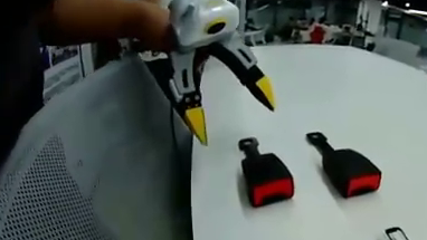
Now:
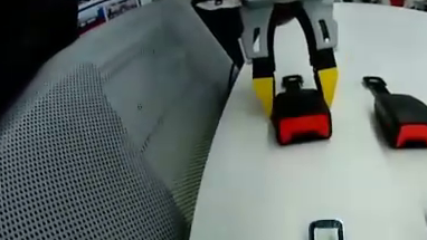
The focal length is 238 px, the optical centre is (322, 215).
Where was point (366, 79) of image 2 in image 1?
[309, 136]
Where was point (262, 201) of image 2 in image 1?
out of view
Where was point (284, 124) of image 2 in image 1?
[257, 191]
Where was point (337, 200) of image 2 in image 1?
out of view
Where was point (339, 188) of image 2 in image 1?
[311, 237]
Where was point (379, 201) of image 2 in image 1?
out of view
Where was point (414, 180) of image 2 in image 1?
[365, 219]
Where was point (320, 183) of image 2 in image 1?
[295, 236]
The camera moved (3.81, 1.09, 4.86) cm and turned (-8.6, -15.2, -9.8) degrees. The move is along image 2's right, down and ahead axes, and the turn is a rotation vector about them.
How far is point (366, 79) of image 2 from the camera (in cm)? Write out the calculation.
Match in image 1: (309, 136)
Lens distortion: too large to triangulate
Depth by eye: about 28.2 cm
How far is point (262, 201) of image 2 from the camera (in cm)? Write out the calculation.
Match in image 1: out of view, so can't triangulate
Depth by eye: about 18.0 cm
